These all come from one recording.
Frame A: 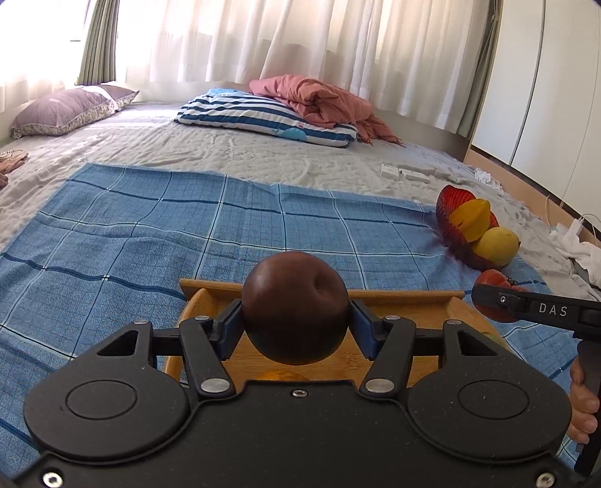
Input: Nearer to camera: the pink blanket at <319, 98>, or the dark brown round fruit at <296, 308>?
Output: Going with the dark brown round fruit.
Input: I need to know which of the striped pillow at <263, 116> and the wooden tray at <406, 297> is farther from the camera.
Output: The striped pillow is the farther one.
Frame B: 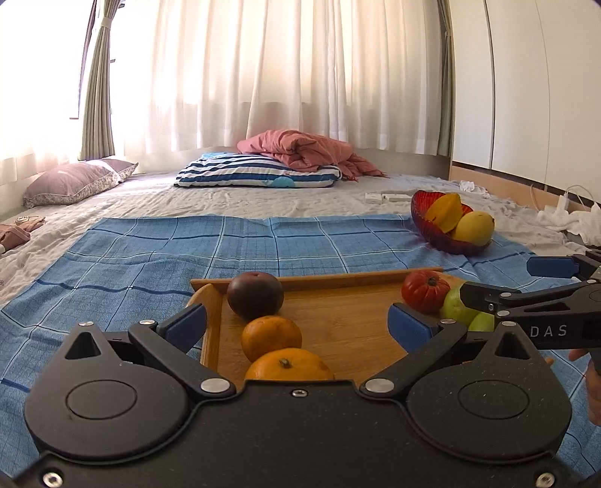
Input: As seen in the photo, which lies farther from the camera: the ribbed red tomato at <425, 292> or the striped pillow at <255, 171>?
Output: The striped pillow, I'd say.
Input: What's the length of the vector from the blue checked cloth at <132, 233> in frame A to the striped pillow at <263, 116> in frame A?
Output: About 75.6 cm, straight-line.
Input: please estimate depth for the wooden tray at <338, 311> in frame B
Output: It's roughly 32.8 cm from the lens.
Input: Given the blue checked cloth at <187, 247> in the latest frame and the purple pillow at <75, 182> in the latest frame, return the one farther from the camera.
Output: My answer is the purple pillow.
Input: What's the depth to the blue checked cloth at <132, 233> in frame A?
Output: 33.2 cm from the camera.
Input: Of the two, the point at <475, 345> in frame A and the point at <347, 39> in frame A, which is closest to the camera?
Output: The point at <475, 345> in frame A is closer.
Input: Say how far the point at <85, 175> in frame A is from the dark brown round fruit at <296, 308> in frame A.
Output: That's roughly 52.9 cm.
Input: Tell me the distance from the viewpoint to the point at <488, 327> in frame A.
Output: I'd estimate 28.5 cm.
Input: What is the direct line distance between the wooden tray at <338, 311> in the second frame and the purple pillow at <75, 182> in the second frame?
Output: Roughly 120.9 cm.
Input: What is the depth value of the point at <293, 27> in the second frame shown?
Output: I'd say 134.3 cm.
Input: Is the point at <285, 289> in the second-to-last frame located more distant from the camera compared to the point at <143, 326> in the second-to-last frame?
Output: Yes.
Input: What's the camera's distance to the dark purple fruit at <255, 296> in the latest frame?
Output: Roughly 29.2 cm.
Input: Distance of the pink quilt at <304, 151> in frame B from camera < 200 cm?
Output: Yes.
